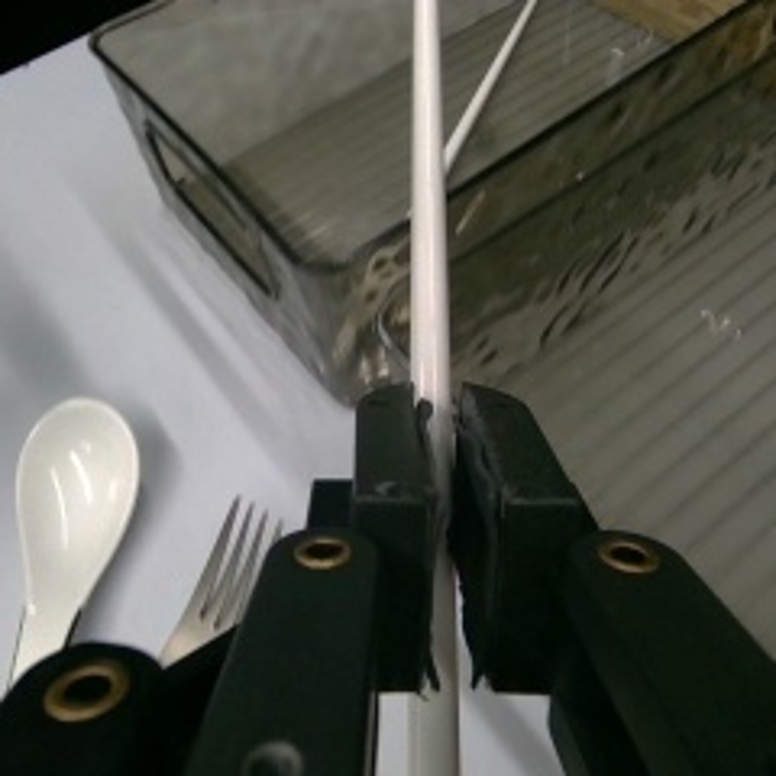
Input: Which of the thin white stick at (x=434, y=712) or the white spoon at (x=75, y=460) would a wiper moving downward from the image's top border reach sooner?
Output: the white spoon
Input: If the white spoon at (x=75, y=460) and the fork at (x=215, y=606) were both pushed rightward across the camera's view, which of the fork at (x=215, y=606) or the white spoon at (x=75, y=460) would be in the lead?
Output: the fork
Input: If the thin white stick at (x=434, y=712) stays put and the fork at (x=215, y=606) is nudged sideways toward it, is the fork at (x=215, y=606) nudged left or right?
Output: right
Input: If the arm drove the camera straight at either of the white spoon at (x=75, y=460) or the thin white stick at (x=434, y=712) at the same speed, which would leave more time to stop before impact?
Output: the white spoon
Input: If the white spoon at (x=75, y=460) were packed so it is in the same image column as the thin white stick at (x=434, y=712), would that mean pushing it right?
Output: yes
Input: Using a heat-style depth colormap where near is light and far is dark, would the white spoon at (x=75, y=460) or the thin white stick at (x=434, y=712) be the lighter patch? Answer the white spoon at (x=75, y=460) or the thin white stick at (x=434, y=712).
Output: the thin white stick
